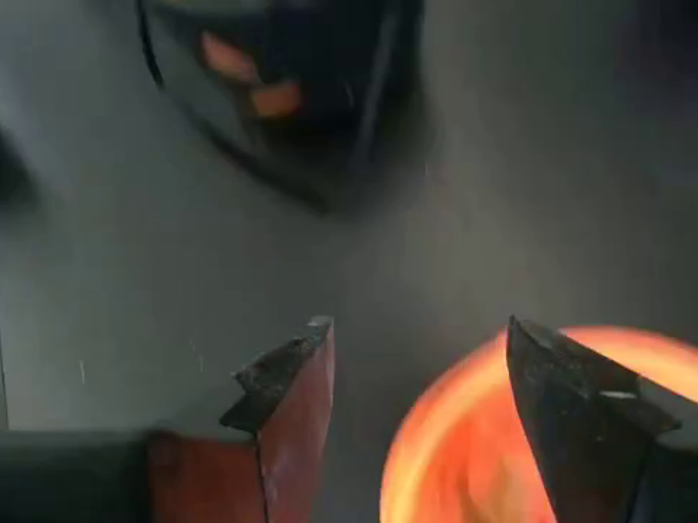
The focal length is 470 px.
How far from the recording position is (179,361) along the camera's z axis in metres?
0.300

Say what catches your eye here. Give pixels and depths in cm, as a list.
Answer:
- orange bowl (499,435): 25.2 cm

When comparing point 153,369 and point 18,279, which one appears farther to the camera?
point 18,279

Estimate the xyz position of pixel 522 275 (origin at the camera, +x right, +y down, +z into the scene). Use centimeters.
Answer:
(10.5, 0.8, 27.8)

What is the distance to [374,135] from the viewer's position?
0.314 metres

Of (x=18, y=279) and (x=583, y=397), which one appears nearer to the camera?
(x=583, y=397)

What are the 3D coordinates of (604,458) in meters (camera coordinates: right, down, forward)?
(0.036, 0.028, 0.065)

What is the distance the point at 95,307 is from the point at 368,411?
0.190 meters

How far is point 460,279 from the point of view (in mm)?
283

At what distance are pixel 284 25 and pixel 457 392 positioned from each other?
7.05 inches

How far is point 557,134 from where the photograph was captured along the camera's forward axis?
294 mm

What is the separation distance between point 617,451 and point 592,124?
283mm

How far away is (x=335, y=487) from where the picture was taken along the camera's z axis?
26.8 centimetres

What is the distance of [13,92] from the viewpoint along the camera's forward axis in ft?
1.207

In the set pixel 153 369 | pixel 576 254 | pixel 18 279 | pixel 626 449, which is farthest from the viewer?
pixel 18 279

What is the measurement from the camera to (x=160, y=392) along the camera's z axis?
297mm

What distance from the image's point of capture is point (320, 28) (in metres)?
0.228

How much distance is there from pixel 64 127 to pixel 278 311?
214 mm
